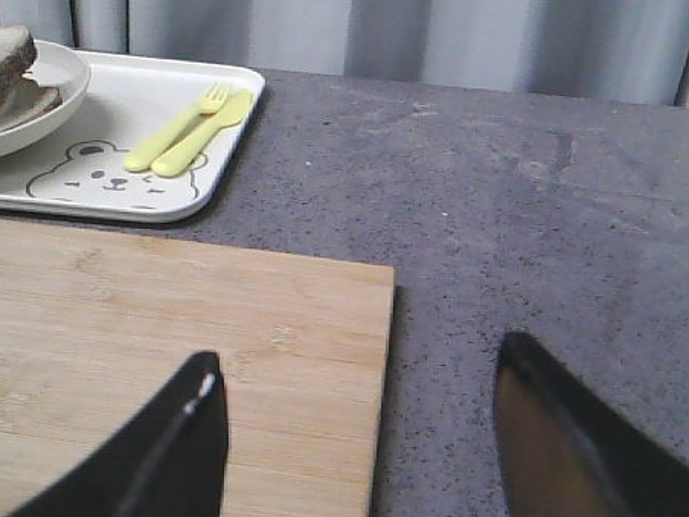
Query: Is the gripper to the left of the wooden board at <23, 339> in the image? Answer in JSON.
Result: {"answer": false}
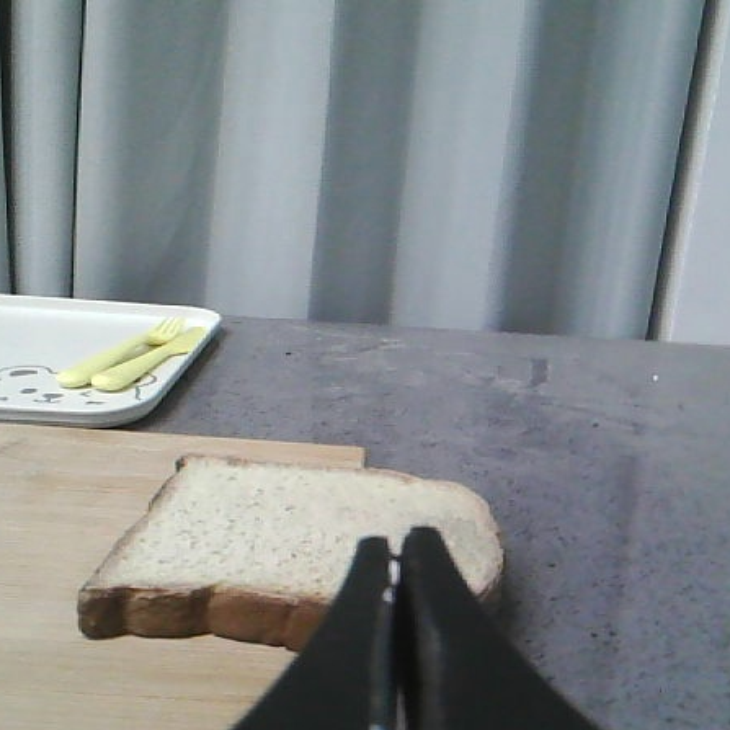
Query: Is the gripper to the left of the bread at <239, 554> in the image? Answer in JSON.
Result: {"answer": false}
